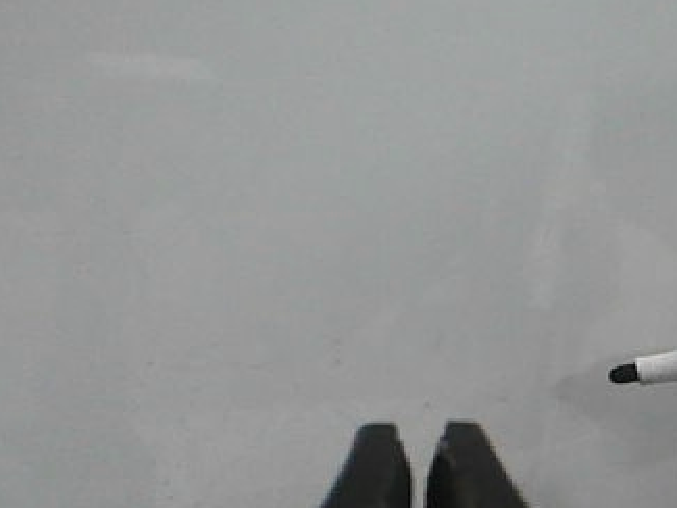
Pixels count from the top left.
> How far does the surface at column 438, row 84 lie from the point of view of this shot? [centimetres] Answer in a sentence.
I'd say 20.6 cm.
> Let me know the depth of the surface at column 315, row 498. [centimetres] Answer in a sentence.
The camera is 22.3 cm from the surface at column 315, row 498.
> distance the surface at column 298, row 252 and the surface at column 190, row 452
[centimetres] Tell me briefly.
4.3 cm or so.
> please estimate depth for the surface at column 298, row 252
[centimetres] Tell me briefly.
Somewhere near 20.0 cm.
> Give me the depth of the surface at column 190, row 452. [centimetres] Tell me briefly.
Roughly 20.1 cm from the viewpoint.
